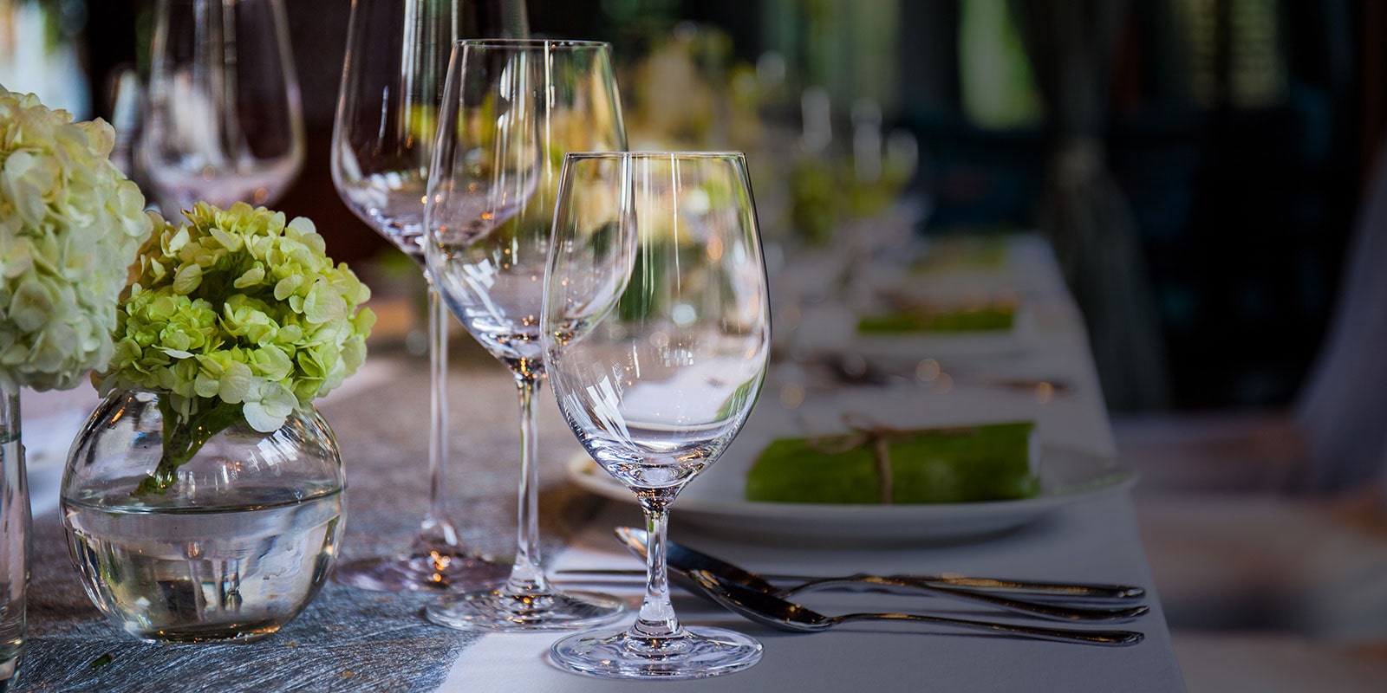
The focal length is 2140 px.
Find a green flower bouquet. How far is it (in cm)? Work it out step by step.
Position in the image: (233, 325)
Opposite edges: (103, 394), (325, 255)
Size in pixels = √((325 − 103)² + (394 − 255)²) = 262 px
True size ≈ 9.5 cm
Depth = focal length × true size / size in pixels = 2140 × 9.5 / 262 = 77.6 cm
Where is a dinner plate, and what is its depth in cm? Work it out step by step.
Position in the image: (871, 520)
Opposite edges: (576, 482), (1134, 482)
Size in pixels = 1134 − 576 = 558 px
True size ≈ 23.8 cm
Depth = focal length × true size / size in pixels = 2140 × 23.8 / 558 = 91.3 cm
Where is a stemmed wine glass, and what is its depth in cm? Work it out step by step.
Position in the image: (512, 256)
Opposite edges: (512, 41), (512, 627)
Size in pixels = 627 − 41 = 586 px
True size ≈ 22.9 cm
Depth = focal length × true size / size in pixels = 2140 × 22.9 / 586 = 83.6 cm
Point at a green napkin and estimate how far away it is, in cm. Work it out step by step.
Position in the image: (905, 464)
Opposite edges: (746, 476), (1038, 459)
Size in pixels = √((1038 − 746)² + (476 − 459)²) = 292 px
True size ≈ 12.8 cm
Depth = focal length × true size / size in pixels = 2140 × 12.8 / 292 = 93.8 cm
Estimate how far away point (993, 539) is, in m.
0.928
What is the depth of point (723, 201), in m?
0.739
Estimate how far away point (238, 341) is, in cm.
77.3
